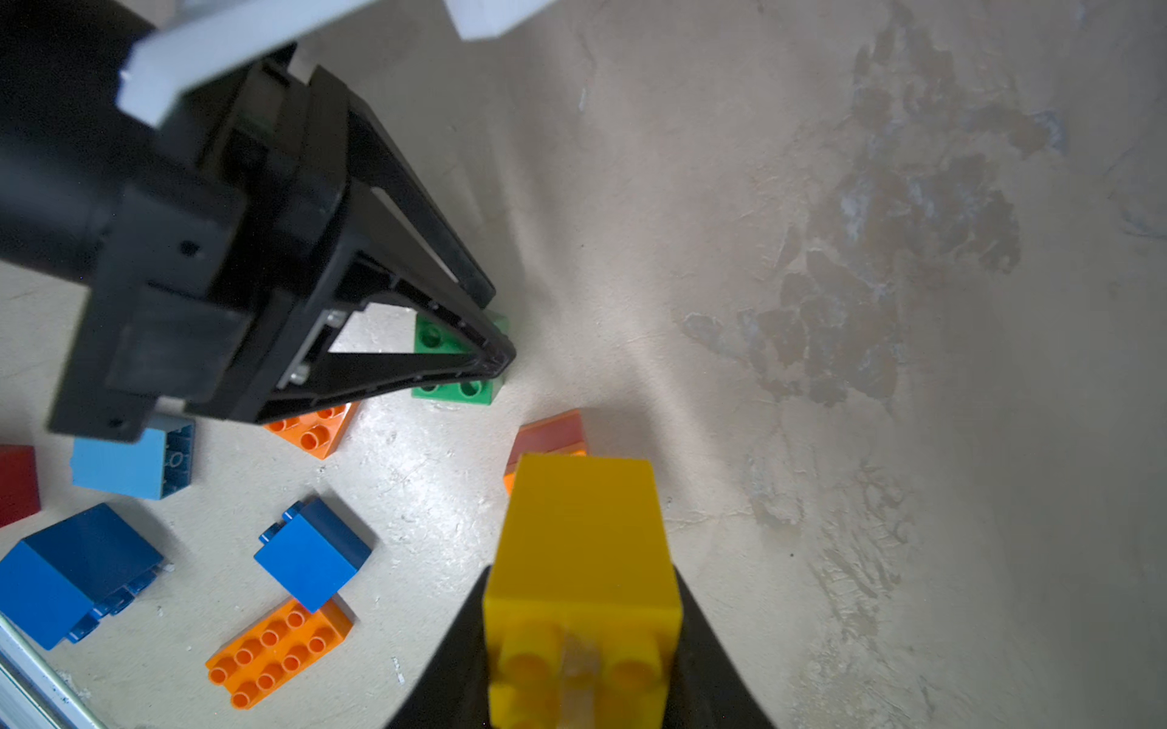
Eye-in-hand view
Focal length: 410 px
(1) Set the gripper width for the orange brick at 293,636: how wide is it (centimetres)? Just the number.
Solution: 3.1
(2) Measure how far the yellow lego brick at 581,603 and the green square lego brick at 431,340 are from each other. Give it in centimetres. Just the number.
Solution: 12.3
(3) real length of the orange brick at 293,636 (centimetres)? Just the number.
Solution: 6.6
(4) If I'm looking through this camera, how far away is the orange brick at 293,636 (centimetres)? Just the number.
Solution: 20.7
